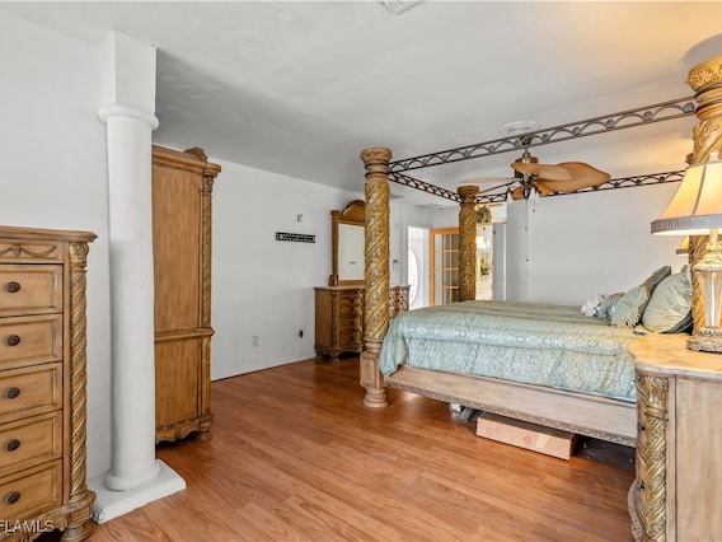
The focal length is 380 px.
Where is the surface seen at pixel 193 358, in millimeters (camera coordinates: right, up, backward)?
(-1195, -625, -2747)

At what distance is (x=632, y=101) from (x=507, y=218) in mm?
3713

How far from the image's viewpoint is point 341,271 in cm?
559

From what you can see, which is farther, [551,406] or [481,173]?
[481,173]

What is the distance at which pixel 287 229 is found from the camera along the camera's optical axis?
5.00 metres

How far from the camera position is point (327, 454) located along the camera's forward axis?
8.18ft

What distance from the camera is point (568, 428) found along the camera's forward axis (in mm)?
2401

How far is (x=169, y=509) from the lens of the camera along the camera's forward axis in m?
1.96

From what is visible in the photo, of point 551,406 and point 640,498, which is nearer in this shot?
point 640,498

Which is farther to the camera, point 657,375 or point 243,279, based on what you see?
point 243,279

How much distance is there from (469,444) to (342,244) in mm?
3539

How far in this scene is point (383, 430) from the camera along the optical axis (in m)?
2.87

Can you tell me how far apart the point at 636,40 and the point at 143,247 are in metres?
2.89

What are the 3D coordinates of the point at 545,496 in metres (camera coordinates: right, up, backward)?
(1.01, -1.22, -2.01)

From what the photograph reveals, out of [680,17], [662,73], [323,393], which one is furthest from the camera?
[323,393]

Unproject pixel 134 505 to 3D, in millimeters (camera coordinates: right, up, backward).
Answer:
(-1160, -1203, -1975)

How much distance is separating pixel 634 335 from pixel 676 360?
97cm

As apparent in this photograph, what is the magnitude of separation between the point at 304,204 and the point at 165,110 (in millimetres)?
2390

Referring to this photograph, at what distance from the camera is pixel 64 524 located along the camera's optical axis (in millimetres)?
1707

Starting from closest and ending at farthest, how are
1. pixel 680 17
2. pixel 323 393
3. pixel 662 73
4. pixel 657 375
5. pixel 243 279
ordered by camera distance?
pixel 657 375 < pixel 680 17 < pixel 662 73 < pixel 323 393 < pixel 243 279

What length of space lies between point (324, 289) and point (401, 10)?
377 cm

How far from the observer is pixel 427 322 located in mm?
3132

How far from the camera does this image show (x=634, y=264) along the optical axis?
16.1ft
